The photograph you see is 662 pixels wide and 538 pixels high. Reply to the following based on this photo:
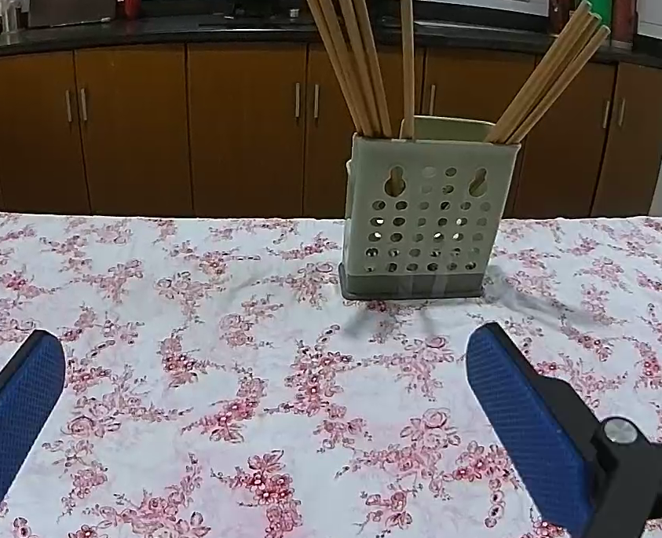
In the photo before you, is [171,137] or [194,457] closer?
[194,457]

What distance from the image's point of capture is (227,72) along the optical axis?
1382mm

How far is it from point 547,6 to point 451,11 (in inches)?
20.19

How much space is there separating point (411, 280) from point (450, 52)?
1.275 metres

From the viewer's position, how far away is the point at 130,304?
381 mm

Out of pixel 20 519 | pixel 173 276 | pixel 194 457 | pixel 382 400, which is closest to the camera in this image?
pixel 20 519

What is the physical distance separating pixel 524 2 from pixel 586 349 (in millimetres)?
2063

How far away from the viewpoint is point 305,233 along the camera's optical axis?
0.509 metres

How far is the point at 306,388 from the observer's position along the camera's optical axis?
0.323m

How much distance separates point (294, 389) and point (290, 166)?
132.0 centimetres

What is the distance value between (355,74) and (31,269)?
0.347m

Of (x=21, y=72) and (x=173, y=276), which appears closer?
(x=173, y=276)

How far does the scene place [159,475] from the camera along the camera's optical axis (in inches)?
9.78

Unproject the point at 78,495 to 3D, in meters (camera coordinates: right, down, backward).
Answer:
(-0.133, 0.134, -0.224)

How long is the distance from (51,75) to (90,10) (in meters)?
0.543

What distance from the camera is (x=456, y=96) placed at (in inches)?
59.32

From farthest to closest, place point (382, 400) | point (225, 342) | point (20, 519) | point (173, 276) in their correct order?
point (173, 276)
point (225, 342)
point (382, 400)
point (20, 519)

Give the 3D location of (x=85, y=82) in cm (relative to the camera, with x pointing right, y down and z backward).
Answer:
(-78.8, -58.9, -133.1)

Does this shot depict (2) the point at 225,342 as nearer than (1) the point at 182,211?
Yes

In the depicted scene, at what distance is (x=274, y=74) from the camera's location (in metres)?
1.403

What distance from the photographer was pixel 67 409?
27.5 cm

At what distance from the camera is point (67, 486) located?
0.744ft

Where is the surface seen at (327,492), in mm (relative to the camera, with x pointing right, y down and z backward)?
(2, 126, -253)
